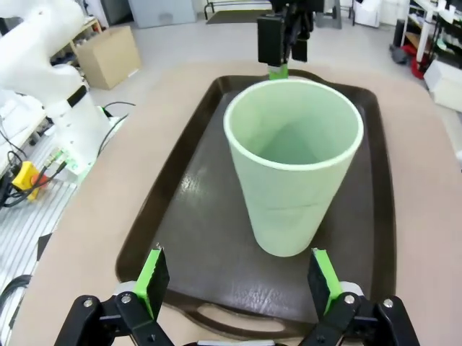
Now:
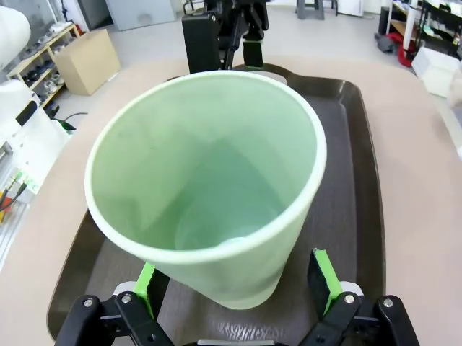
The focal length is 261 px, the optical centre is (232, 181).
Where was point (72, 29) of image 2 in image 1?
[94, 24]
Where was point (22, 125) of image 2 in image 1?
[72, 106]
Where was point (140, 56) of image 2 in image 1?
[161, 54]
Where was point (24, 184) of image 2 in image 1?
[65, 162]
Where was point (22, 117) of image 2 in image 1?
[73, 99]
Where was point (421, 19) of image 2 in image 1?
[434, 33]
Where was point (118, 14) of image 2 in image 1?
[139, 12]
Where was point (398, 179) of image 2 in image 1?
[406, 168]
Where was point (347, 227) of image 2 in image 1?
[367, 199]
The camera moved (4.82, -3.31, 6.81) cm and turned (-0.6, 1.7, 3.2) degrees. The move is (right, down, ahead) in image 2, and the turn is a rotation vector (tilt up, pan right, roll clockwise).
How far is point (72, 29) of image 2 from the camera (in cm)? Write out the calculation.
Match in image 1: (94, 24)
Lens distortion: too large to triangulate
Depth ≈ 237.1 cm
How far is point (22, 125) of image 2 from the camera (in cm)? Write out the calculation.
Match in image 1: (72, 106)
Lens distortion: too large to triangulate
Depth ≈ 38.7 cm
